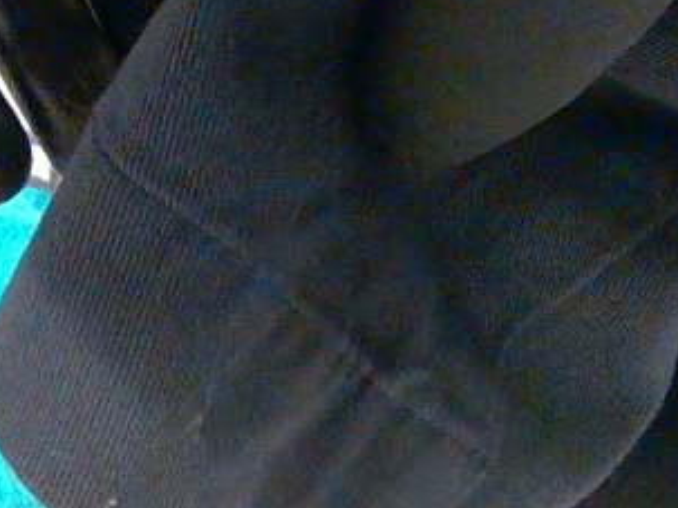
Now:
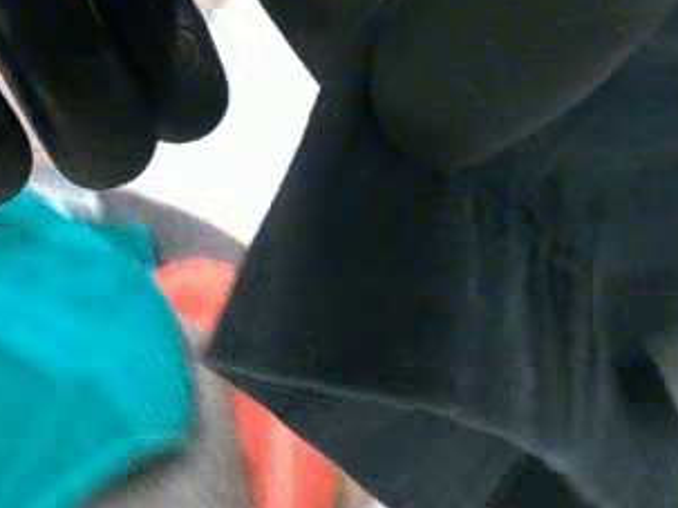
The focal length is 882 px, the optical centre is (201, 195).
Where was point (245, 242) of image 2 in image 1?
hidden
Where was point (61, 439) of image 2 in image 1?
out of view
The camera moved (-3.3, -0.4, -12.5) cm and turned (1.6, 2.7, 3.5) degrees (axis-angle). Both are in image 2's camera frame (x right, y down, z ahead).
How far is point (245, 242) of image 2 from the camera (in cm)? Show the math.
Same point in image 1: hidden, so can't triangulate
Depth by eye: about 48.9 cm
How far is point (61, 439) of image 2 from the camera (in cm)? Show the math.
Same point in image 1: out of view, so can't triangulate
Depth by eye: about 33.3 cm
